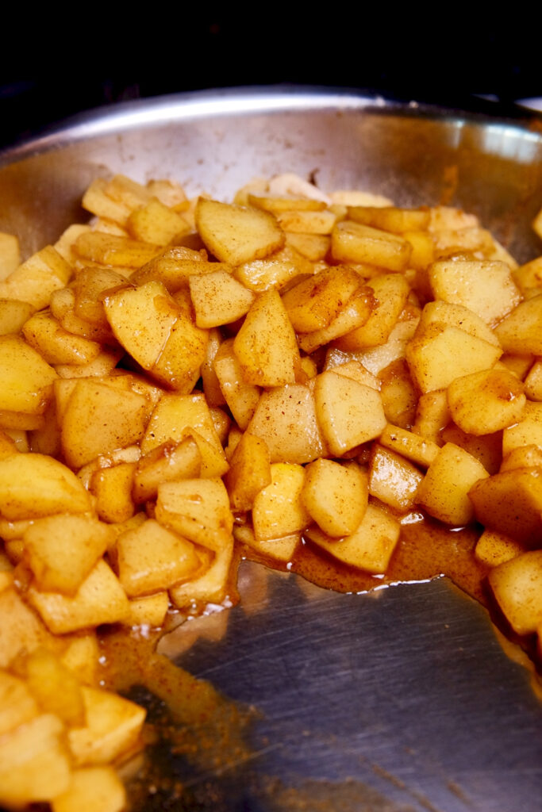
the cooked apple chunk at (363, 541) width, estimated	2 centimetres
estimated depth of the golden brown apple cube at (82, 603)	28 centimetres
the cooked apple chunk at (363, 541) observed depth	31 centimetres
